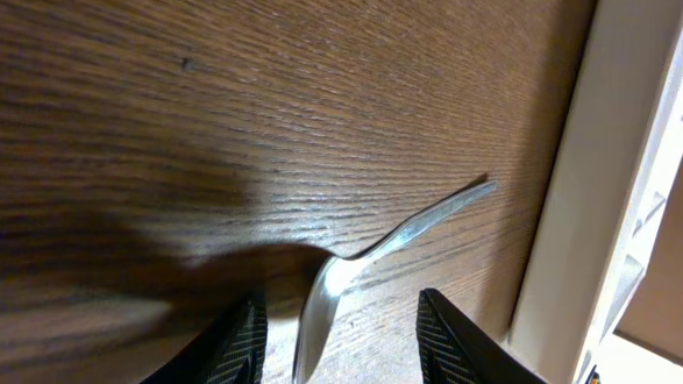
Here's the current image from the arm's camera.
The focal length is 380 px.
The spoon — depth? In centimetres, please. 11.8 centimetres
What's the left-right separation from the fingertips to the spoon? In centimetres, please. Left: 0.1 centimetres
